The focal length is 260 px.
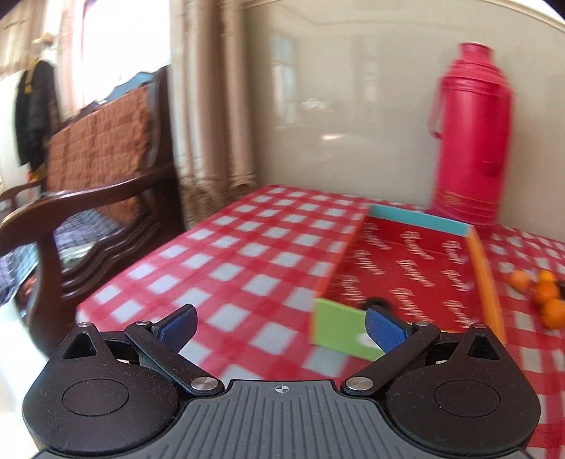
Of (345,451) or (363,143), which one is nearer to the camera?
(345,451)

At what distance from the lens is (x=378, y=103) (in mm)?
499

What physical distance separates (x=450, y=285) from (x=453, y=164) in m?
0.22

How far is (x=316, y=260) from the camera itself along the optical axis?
356 millimetres

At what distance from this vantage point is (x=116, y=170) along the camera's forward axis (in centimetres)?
75.9

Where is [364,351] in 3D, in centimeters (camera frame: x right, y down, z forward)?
(7.0, 9.1, 20.4)

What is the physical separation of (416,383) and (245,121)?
26.41 inches

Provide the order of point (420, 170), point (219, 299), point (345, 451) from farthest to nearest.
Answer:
point (420, 170), point (219, 299), point (345, 451)

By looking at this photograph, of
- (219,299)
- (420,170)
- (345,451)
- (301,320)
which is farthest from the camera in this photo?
(420,170)

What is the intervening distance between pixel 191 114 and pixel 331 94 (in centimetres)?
34.0

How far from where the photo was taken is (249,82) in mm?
617

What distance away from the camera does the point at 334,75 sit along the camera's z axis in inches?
20.20

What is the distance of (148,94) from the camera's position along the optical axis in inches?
24.66

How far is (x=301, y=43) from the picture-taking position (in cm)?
50.7

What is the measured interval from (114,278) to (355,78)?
0.61 m

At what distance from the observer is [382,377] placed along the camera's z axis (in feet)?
0.20

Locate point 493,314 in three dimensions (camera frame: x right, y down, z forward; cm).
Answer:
(18.9, 6.2, 17.3)

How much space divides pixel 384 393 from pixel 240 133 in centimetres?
66.1

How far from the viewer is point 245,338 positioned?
9.42 inches

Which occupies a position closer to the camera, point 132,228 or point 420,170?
point 420,170

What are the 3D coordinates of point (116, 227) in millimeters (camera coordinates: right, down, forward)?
(-539, -54, 740)

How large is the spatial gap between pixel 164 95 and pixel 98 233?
0.49 meters

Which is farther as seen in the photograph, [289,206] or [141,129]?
[141,129]
